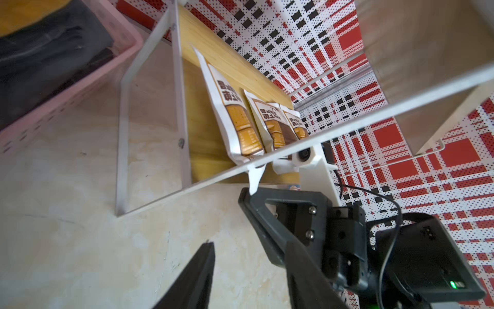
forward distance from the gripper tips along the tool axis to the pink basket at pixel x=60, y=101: 9.5 centimetres
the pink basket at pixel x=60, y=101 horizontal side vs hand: Left
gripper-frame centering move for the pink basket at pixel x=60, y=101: 16.9 centimetres to the left / 5.6 centimetres up
